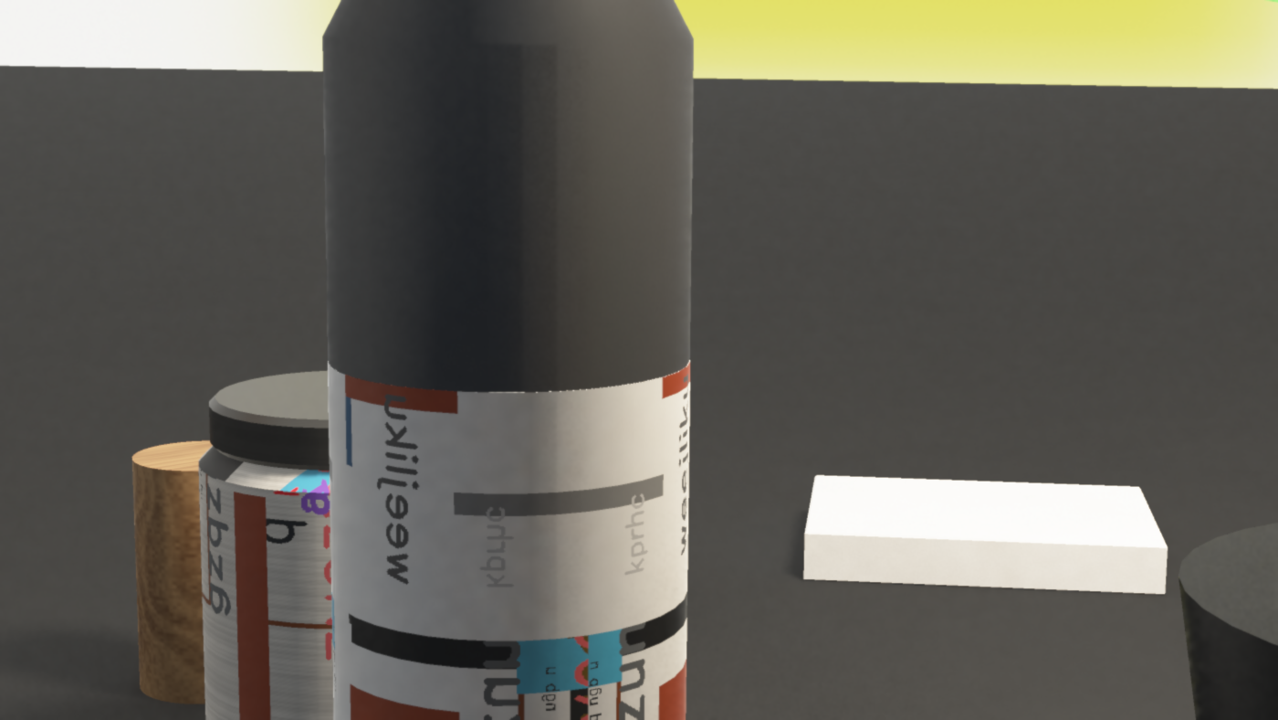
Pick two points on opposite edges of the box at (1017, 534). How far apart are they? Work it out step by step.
Real span ≈ 14.7 cm
Opposite edges: (806, 526), (1164, 541)
Span in the image = √((1164 - 806)² + (541 - 526)²) = 358 px
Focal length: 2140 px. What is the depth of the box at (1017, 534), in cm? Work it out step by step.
Distance = focal length · real span / span in the image = 2140 · 14.7 / 358 = 87.9 cm
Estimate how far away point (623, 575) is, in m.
0.499
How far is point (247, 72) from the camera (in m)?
5.331
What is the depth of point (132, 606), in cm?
84.9
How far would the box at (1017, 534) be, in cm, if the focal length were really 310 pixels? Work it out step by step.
Distance = focal length · real span / span in the image = 310 · 14.7 / 358 = 12.7 cm
